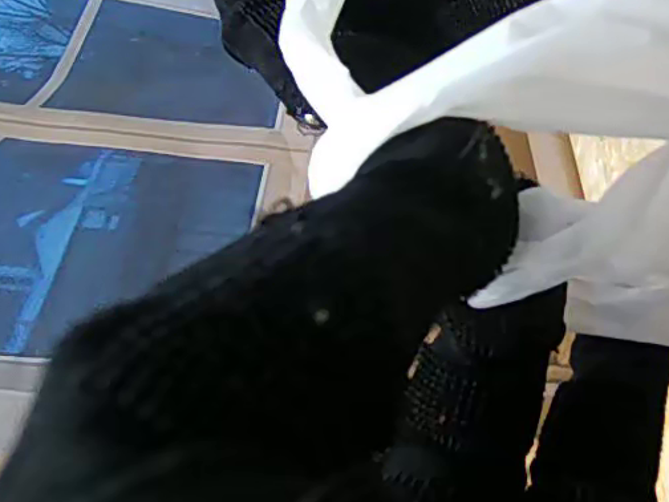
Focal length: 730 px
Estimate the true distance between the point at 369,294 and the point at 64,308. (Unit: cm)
58
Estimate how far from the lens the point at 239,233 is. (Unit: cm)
69
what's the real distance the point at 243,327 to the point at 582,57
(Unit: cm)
6
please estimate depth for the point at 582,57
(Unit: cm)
9
